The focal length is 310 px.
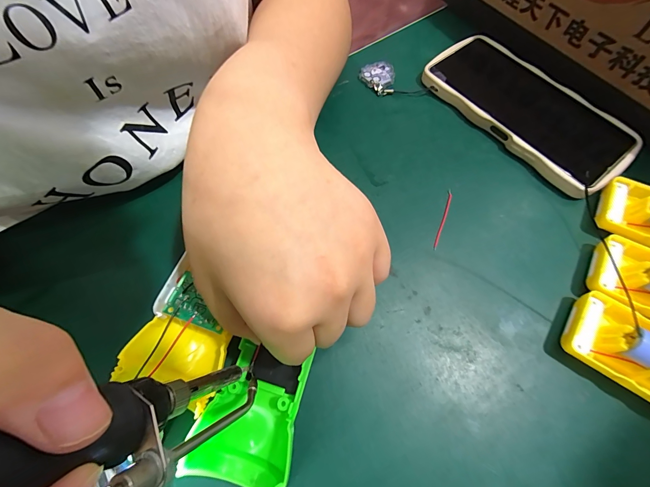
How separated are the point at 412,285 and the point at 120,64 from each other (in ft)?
0.681

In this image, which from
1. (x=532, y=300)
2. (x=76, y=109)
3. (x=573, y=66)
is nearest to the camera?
(x=76, y=109)

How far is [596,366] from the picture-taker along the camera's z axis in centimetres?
17.4

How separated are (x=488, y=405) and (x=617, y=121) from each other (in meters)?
0.243

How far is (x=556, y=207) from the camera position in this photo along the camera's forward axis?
9.03 inches

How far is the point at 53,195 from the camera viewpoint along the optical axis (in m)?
0.188

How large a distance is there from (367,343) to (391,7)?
49.1 centimetres

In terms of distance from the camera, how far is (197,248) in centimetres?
12.5

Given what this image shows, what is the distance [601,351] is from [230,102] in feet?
0.778

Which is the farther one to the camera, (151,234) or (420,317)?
(151,234)

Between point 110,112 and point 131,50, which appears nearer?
point 131,50

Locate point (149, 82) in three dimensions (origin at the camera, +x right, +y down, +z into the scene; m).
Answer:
(-0.104, -0.096, 0.183)

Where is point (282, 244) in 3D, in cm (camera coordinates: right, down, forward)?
(-1.5, 0.0, 11.2)

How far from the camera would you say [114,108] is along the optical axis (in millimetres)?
180

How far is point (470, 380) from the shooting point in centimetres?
18.3

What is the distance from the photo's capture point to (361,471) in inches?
6.60

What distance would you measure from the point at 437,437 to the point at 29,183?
26.2 centimetres

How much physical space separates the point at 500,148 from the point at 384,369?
0.196 metres

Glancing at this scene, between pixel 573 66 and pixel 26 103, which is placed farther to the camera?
pixel 573 66

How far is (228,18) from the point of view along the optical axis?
0.187 metres

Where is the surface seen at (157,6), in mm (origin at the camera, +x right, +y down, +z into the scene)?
(-83, -118, 152)

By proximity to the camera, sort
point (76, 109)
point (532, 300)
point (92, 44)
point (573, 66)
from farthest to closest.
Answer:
point (573, 66)
point (532, 300)
point (76, 109)
point (92, 44)

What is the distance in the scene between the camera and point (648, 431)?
6.81 inches
